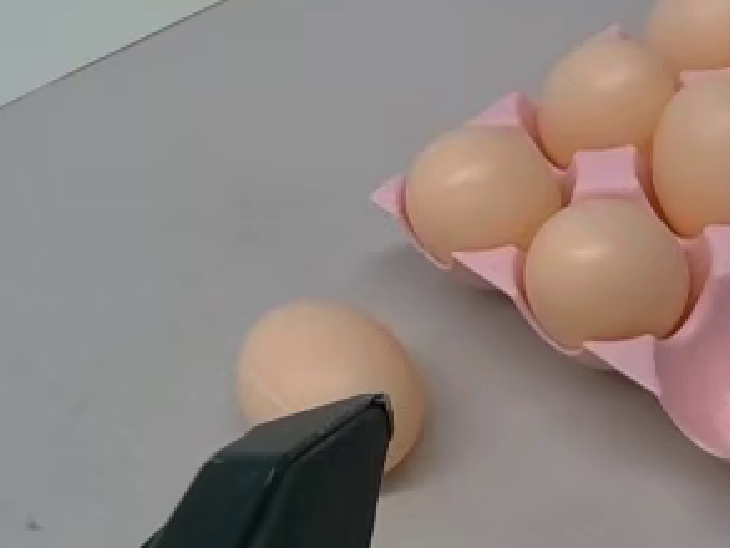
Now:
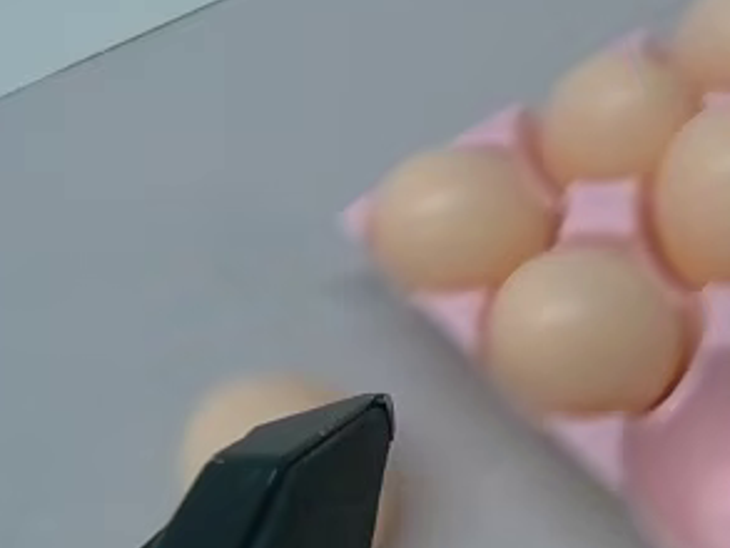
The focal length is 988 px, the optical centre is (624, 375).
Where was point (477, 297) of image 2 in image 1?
[511, 250]
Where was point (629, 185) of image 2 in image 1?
[630, 150]
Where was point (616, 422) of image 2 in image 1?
[646, 342]
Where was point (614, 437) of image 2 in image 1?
[646, 353]
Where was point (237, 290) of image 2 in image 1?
[275, 272]
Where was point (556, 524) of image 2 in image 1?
[593, 445]
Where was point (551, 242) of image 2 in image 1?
[566, 203]
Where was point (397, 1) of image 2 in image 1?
[378, 13]
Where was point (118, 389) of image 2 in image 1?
[180, 365]
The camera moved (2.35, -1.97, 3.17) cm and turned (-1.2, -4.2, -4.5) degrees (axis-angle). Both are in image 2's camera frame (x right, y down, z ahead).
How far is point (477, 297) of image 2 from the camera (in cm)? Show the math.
Match in image 1: (511, 250)
Lens distortion: small
Without the rotation = (511, 250) rotated by (1.2, 4.2, 4.5) degrees = (595, 224)
Shift in x = 595 - 477 = 118 px
Pixels from centre = 595 - 624 = -29 px
Depth = (focal length * move right - pixels from centre * move ahead) / shift = (988 * 2.35 - (-29) * 3.17) / 118 = (2321.8 - (-91.93)) / 118 = 2413.73 / 118 = 20.5 cm
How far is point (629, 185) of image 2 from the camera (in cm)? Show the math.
Match in image 1: (630, 150)
Lens distortion: small
Without the rotation = (630, 150) rotated by (1.2, 4.2, 4.5) degrees = (721, 131)
Shift in x = 721 - 629 = 92 px
Pixels from centre = 721 - 624 = 97 px
Depth = (focal length * move right - pixels from centre * move ahead) / shift = (988 * 2.35 - 97 * 3.17) / 92 = (2321.8 - 307.49) / 92 = 2014.31 / 92 = 21.9 cm
